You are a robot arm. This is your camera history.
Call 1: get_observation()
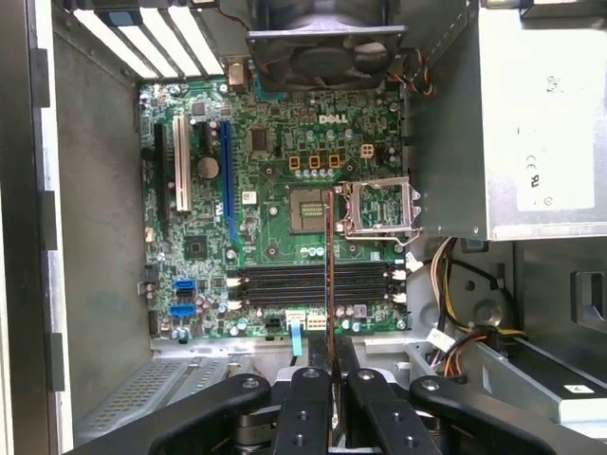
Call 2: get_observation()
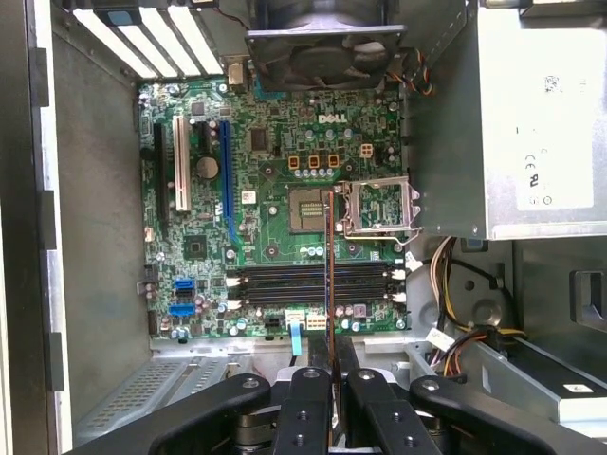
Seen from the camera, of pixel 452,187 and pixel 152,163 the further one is pixel 152,163.
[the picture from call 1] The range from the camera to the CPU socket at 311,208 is fourteen inches.
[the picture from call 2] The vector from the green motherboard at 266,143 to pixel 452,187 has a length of seven inches.
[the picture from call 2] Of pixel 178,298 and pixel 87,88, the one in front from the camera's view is pixel 87,88.
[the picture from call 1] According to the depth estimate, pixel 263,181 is fourteen inches from the camera.
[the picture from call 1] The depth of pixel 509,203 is eight inches.
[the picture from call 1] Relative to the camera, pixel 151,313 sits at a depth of fourteen inches.
